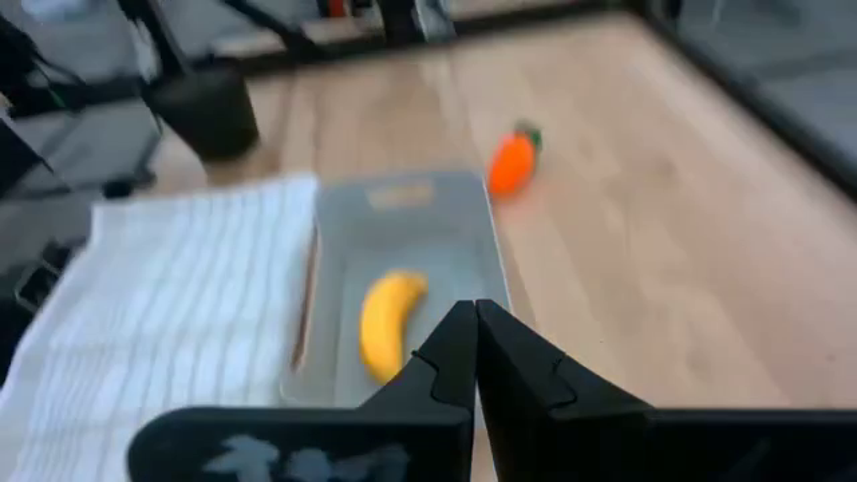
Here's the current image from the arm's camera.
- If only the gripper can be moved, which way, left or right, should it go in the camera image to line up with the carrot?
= right
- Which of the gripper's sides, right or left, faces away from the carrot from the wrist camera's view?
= left
